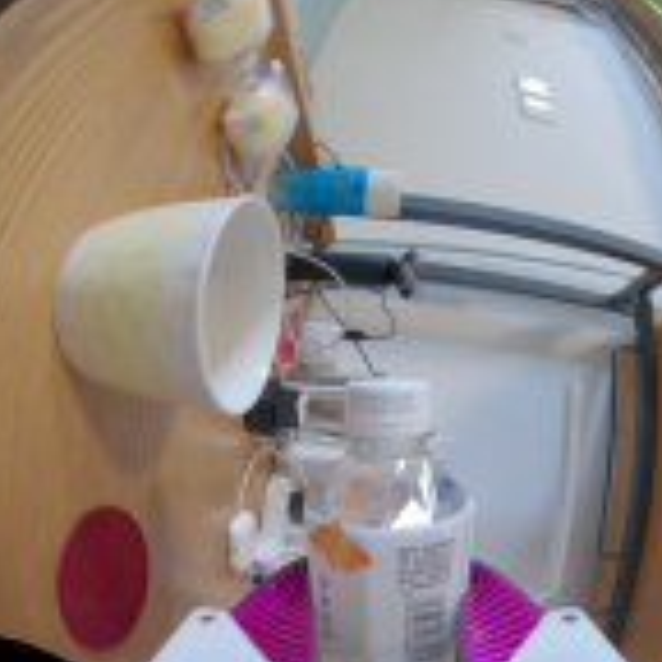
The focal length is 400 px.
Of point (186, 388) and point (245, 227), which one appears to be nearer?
point (186, 388)

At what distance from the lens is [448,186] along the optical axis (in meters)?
0.68

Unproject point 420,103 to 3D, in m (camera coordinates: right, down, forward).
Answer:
(0.172, -0.504, 0.756)

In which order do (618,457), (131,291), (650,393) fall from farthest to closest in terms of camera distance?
(618,457)
(650,393)
(131,291)

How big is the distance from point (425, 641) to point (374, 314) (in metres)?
0.54

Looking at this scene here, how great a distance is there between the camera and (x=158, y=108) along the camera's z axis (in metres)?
0.19

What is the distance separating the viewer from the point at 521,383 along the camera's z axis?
1.818 ft

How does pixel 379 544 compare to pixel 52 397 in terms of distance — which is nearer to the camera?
pixel 379 544

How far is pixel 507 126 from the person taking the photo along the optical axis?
716 mm

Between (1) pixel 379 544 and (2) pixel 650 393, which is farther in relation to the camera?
(2) pixel 650 393

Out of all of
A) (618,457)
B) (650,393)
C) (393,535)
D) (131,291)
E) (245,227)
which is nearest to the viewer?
(393,535)

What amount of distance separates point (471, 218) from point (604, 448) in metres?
0.42

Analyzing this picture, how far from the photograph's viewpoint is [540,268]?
60.5 cm

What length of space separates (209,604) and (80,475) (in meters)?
0.21

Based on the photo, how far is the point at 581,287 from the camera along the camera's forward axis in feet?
1.91

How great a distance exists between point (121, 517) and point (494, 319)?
56.2 cm

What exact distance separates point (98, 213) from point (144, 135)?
0.06 meters

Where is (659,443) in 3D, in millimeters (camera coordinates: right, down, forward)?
(427, 132, 378)

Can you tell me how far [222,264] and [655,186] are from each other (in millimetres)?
948

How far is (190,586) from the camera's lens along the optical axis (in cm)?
25.4

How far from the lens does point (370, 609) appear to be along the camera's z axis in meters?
0.09

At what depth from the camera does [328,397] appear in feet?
1.46

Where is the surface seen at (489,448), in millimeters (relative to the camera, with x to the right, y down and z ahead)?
(229, 167, 533)
